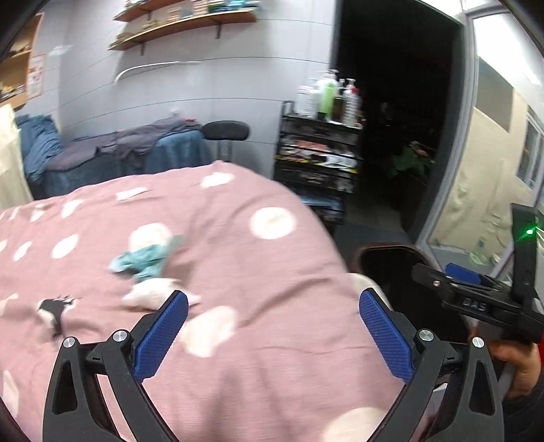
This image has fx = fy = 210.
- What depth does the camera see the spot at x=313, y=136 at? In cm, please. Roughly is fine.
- 83 centimetres
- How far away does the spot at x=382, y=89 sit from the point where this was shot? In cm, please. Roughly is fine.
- 213 centimetres
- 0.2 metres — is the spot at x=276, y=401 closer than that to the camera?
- yes
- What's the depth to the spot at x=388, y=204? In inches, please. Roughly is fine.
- 88 inches
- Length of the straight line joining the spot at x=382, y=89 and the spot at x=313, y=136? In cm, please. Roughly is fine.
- 228 centimetres
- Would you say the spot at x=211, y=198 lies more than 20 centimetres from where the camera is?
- yes
